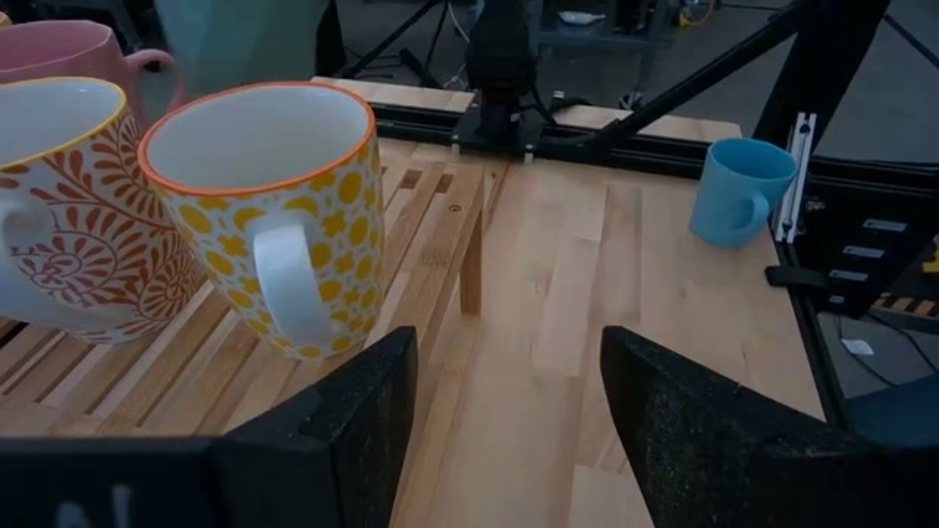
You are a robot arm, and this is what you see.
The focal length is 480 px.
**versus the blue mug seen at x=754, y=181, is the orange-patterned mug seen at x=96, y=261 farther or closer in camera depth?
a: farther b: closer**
b

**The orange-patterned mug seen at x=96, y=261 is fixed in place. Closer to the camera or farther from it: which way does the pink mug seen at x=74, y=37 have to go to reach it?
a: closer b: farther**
a

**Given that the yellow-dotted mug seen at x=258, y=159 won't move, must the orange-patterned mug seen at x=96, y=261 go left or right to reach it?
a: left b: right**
b

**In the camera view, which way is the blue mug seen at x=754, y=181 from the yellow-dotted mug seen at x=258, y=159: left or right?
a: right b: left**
a

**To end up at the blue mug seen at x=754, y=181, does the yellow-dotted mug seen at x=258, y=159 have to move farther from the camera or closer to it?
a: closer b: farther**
b

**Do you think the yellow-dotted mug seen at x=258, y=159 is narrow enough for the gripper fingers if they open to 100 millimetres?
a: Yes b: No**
a

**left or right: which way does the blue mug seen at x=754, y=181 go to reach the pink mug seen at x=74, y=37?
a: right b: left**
b

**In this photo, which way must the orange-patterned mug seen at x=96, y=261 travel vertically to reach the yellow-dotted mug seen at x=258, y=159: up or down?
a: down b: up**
b

